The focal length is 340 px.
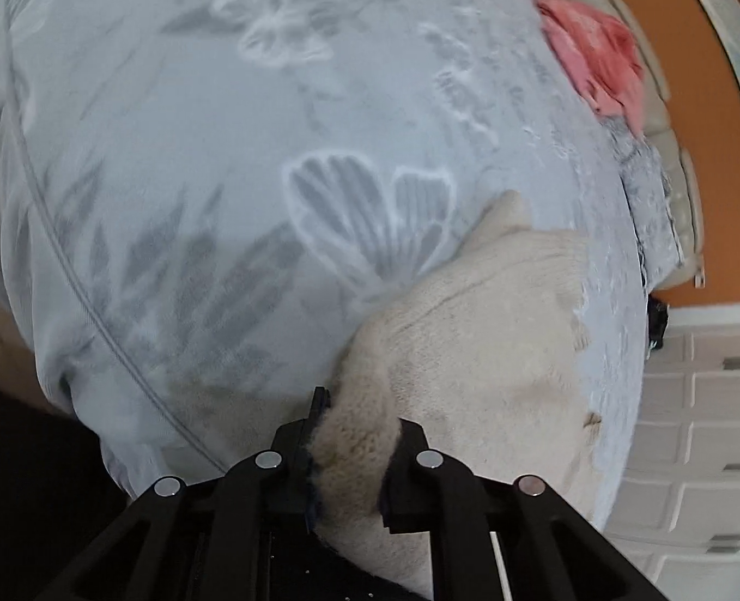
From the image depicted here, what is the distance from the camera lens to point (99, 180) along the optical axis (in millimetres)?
78

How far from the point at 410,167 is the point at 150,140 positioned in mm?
123

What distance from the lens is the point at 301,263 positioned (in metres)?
0.122

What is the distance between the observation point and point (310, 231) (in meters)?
0.125

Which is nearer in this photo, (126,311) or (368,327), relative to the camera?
(126,311)

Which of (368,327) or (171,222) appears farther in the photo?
(368,327)

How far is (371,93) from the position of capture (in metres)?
0.152

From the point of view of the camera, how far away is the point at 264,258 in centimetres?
11.3

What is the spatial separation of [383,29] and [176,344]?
21.7 cm

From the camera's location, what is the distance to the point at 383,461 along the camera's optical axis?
7.8 centimetres

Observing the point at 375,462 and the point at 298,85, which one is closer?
the point at 375,462

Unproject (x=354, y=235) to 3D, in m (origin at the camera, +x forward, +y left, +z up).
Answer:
(0.137, 0.006, 0.027)

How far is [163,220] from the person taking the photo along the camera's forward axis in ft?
0.301

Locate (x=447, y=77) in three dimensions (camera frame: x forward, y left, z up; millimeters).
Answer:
(202, -59, 164)

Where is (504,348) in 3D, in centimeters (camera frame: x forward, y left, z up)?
(16.4, -7.0, -2.5)

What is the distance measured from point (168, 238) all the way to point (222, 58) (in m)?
0.081

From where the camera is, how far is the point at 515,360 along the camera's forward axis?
170 mm

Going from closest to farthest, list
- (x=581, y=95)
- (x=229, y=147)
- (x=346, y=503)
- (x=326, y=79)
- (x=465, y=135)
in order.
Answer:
(x=346, y=503) → (x=229, y=147) → (x=326, y=79) → (x=465, y=135) → (x=581, y=95)

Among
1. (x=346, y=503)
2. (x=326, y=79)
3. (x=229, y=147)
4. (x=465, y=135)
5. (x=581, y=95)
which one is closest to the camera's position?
(x=346, y=503)

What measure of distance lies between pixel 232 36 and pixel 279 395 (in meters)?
0.154

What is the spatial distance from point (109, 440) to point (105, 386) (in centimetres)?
2.3

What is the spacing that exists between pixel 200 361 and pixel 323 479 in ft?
0.187

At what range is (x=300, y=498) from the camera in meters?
0.064
